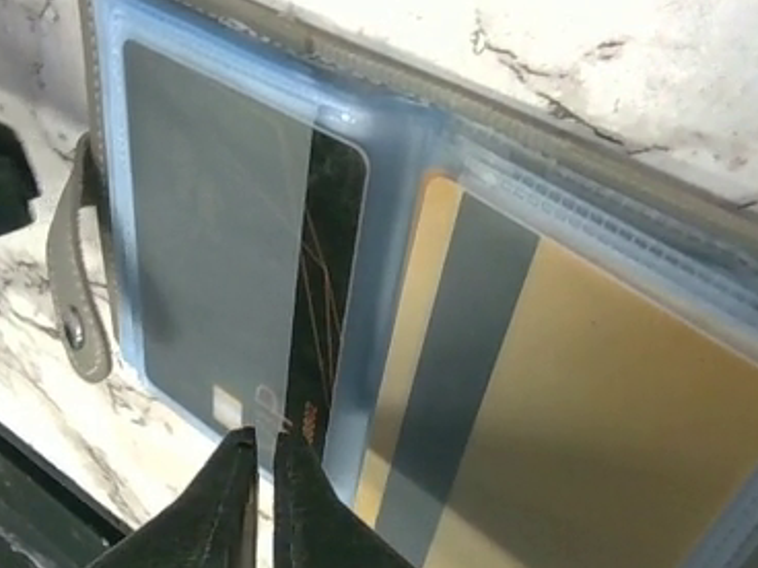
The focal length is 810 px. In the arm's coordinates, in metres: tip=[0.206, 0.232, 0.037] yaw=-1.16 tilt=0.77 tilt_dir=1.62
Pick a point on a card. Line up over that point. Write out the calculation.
Card: at (569, 431)
Spot straight below the gripper: (318, 411)
Error right in the image: about 0.049 m
Error up in the image: about 0.022 m (as if seen from straight overhead; perspective puts the point's pixel below the landing spot)
Image right, in the arm's axes = (cos(yaw), sin(yaw)) = (cos(-1.16), sin(-1.16)) = (0.399, -0.917)
Image up, in the arm's axes = (-sin(yaw), cos(yaw)) = (0.917, 0.399)
Move = error right * image right + error up * image up = 0.049 * (0.399, -0.917) + 0.022 * (0.917, 0.399) = (0.040, -0.036) m
Target = tip + move = (0.206, 0.232) + (0.040, -0.036) = (0.246, 0.196) m
Distance to move = sqrt(0.040^2 + (-0.036)^2) = 0.054 m
Lined up to begin with (within 0.02 m)? 0.054 >= 0.02, so no
